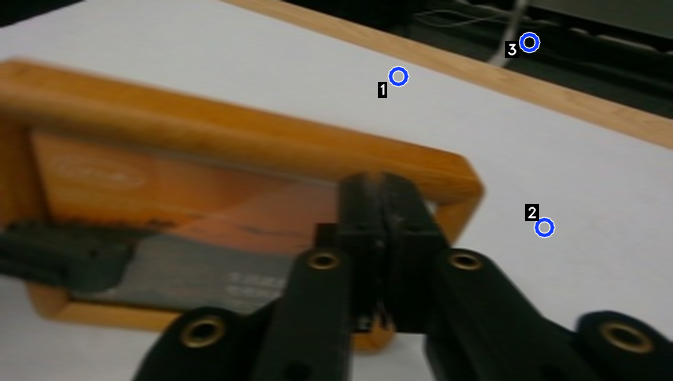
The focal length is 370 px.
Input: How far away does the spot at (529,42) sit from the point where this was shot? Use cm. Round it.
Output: approx. 171 centimeters
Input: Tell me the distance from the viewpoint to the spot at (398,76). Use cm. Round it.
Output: approx. 40 centimeters
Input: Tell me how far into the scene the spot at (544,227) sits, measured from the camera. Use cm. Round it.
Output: approx. 26 centimeters
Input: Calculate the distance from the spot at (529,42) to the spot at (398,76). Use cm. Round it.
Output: approx. 167 centimeters
